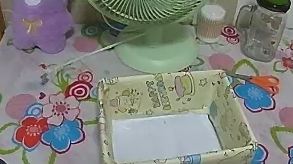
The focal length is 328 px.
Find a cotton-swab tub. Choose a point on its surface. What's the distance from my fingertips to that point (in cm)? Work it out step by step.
Where the fingertips would meet: pixel (142, 151), depth ≈ 13.1 cm
Cotton-swab tub: pixel (212, 24), depth ≈ 69.1 cm
Ahead = object depth - fingertip depth = 69.1 - 13.1 = 56.0 cm
Right of the fingertips ≈ 15.0 cm
Down from the fingertips ≈ -12.4 cm
Total distance = sqrt(ahead^2 + right^2 + down^2) = sqrt(56.0^2 + 15.0^2 + (-12.4)^2) = 59.3 cm
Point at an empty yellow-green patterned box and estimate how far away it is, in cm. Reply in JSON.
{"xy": [174, 133], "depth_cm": 51.7}
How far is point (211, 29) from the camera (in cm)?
70.2
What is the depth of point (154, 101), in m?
0.514
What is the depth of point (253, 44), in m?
0.664
